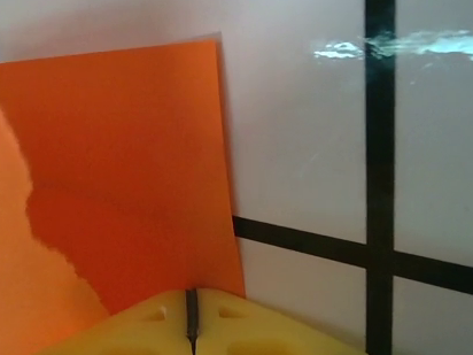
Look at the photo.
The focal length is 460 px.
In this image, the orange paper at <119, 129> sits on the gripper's left.
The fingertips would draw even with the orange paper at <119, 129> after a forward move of 1.5 centimeters.
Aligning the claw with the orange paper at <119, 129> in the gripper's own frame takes 1.5 centimeters to the left and 3.5 centimeters up.
